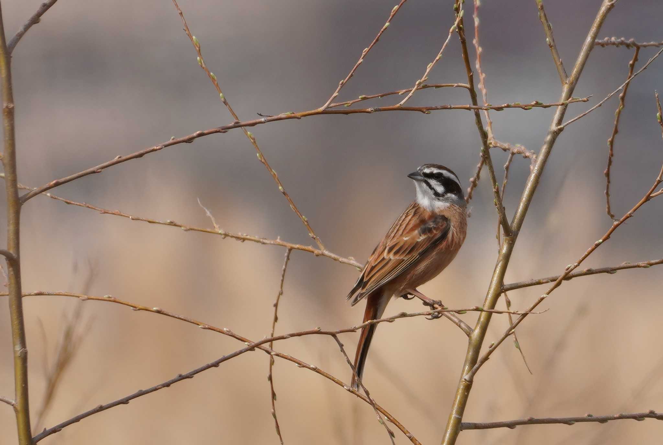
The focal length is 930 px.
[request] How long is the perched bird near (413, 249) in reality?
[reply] 14.8 centimetres
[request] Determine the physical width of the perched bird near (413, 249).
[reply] 4.2 centimetres
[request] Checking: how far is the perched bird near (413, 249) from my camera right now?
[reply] 57.9 centimetres
